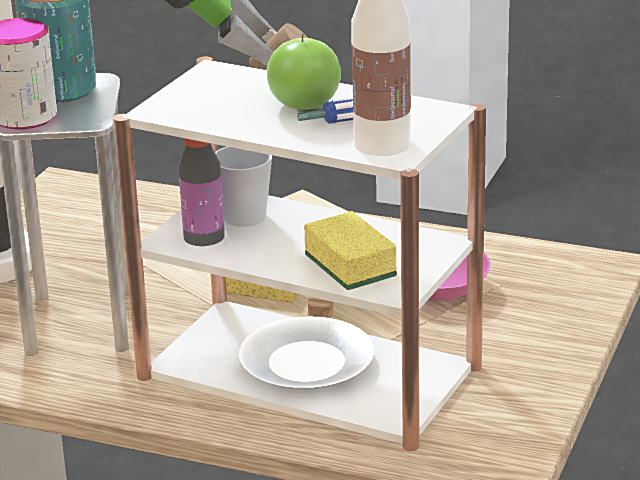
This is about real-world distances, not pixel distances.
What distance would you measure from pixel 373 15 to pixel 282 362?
50.0 cm

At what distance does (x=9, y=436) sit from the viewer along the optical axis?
2.737 meters

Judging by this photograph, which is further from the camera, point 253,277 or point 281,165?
point 281,165

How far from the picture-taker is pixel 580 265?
2339mm

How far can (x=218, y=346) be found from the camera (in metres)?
2.163

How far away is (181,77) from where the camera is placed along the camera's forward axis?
2064mm

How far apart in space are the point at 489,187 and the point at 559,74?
2.289 feet

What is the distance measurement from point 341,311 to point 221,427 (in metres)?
0.287

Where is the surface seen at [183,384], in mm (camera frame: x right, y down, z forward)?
(-160, 170, 2104)

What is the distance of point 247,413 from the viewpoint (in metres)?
2.054

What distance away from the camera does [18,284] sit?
2132 millimetres

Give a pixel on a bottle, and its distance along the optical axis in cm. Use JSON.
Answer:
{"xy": [201, 194], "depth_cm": 201.3}

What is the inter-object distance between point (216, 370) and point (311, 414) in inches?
5.78

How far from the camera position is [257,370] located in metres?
2.086

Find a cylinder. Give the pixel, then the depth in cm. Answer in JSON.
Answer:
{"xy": [320, 308], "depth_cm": 222.1}

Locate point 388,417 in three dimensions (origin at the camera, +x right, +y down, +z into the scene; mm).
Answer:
(77, 200, 2017)

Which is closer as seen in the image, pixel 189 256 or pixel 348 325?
pixel 189 256

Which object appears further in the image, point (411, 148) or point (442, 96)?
point (442, 96)

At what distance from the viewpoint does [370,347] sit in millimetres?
2117
